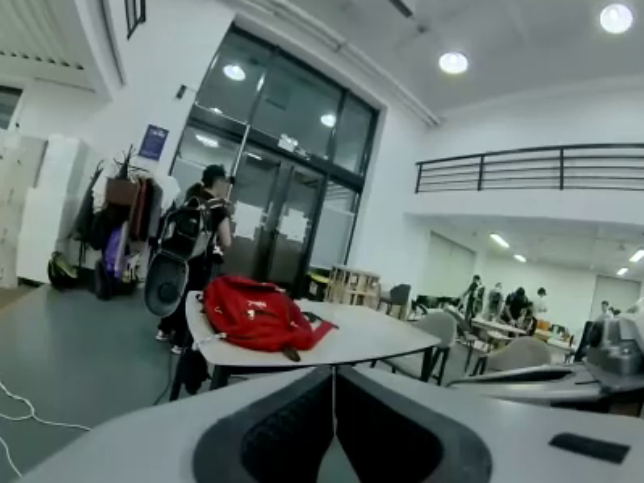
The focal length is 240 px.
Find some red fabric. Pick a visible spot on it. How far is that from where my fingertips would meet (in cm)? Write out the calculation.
Where the fingertips would meet: pixel (347, 363), depth ~ 11.0 cm
Red fabric: pixel (257, 317), depth ~ 74.4 cm
Ahead = object depth - fingertip depth = 74.4 - 11.0 = 63.4 cm
Right of the fingertips ~ -24.0 cm
Down from the fingertips ~ 15.8 cm
Straight-line distance = sqrt(ahead**2 + right**2 + down**2) = sqrt(63.4**2 + (-24.0)**2 + 15.8**2) = 69.6 cm
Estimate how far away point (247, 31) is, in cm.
313.0
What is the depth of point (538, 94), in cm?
314.1
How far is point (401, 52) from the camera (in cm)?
364.5
